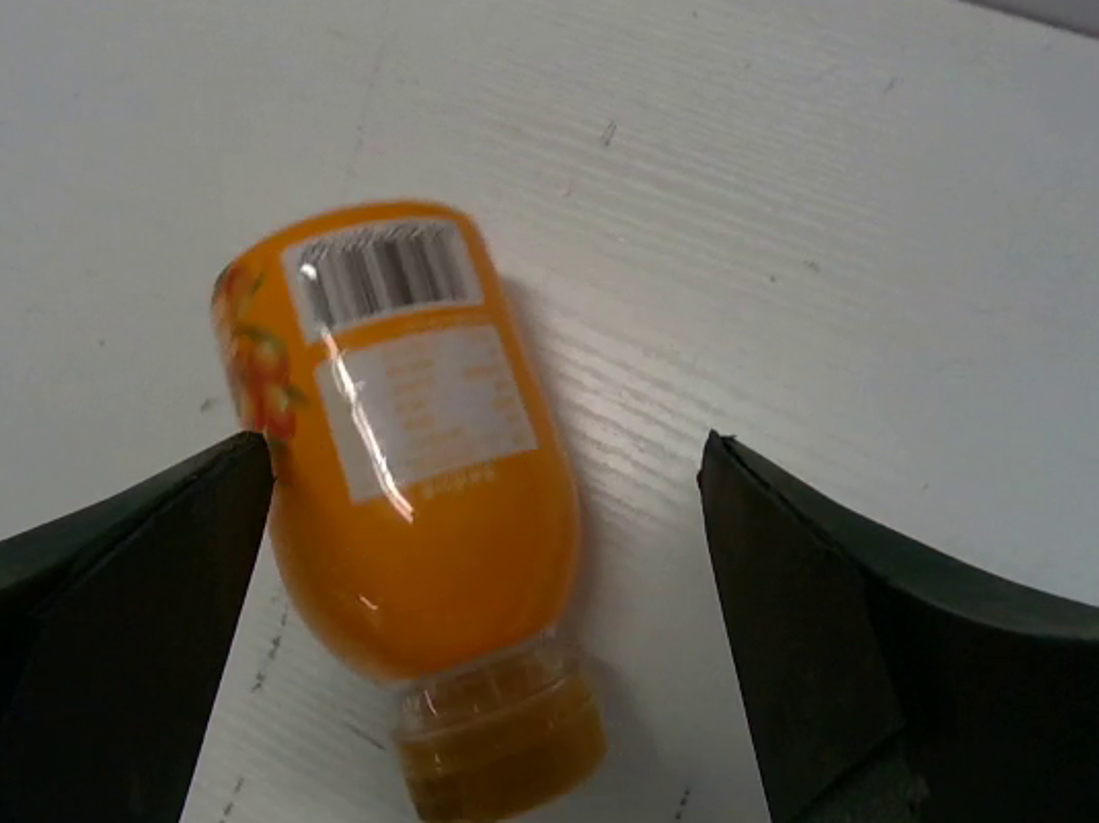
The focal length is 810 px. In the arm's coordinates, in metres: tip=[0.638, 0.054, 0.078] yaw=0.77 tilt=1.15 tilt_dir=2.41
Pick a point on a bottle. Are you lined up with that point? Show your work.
Bottle: at (424, 505)
Spot straight below the gripper: (484, 452)
Offset right in the image ≈ -0.010 m
Offset up in the image ≈ -0.010 m
Image right, in the arm's axes = (cos(yaw), sin(yaw)) = (cos(0.77), sin(0.77)) = (0.718, 0.696)
Image up, in the arm's axes = (-sin(yaw), cos(yaw)) = (-0.696, 0.718)
Move = offset right × image right + offset up × image up = -0.010 × (0.718, 0.696) + (-0.010) × (-0.696, 0.718) = (0.000, -0.014) m
New position = tip + move = (0.638, 0.054) + (0.000, -0.014) = (0.638, 0.040) m
Distance to move = √(0.000² + (-0.014)²) = 0.014 m
Lined up (within 0.02 m)? 0.014 < 0.02, so yes
